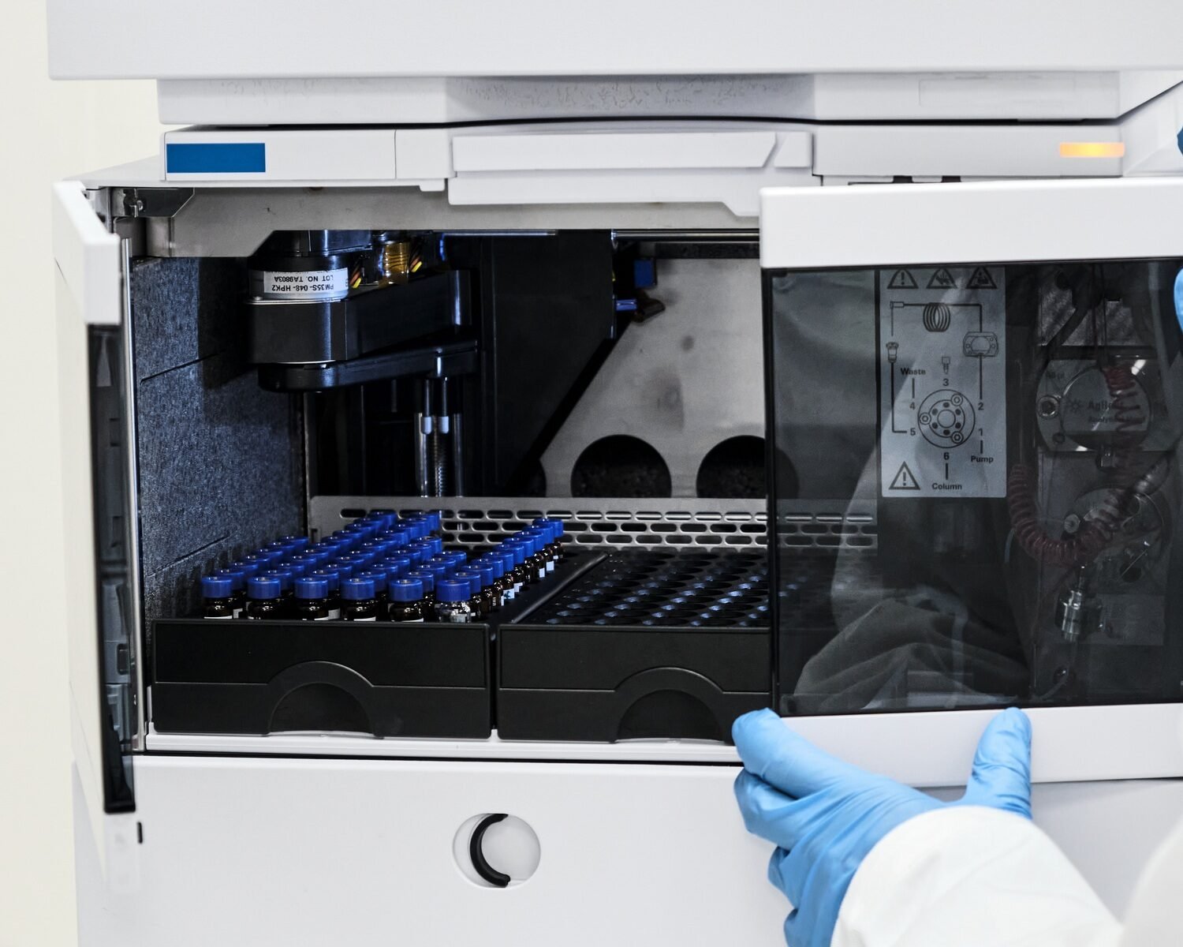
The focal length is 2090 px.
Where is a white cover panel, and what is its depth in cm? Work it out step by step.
Location: (77, 503)
Endpoints: (72, 181), (115, 877)
Apparent size = √((115 − 72)² + (877 − 181)²) = 697 px
True size ≈ 21.7 cm
Depth = focal length × true size / apparent size = 2090 × 21.7 / 697 = 65.1 cm
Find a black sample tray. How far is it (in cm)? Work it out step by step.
Location: (322, 677)
Endpoints: (154, 675), (490, 679)
Apparent size = √((490 − 154)² + (679 − 675)²) = 336 px
True size ≈ 11.8 cm
Depth = focal length × true size / apparent size = 2090 × 11.8 / 336 = 73.4 cm
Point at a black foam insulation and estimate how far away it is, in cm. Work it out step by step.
Location: (205, 432)
Endpoints: (194, 262), (194, 610)
Apparent size = 610 − 262 = 348 px
True size ≈ 13.5 cm
Depth = focal length × true size / apparent size = 2090 × 13.5 / 348 = 81.1 cm
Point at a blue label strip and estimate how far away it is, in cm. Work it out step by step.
Location: (215, 158)
Endpoints: (165, 159), (266, 156)
Apparent size = √((266 − 165)² + (159 − 156)²) = 101 px
True size ≈ 3.4 cm
Depth = focal length × true size / apparent size = 2090 × 3.4 / 101 = 70.4 cm
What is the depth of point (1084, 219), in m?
0.65
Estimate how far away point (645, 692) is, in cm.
72.1
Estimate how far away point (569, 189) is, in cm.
69.9
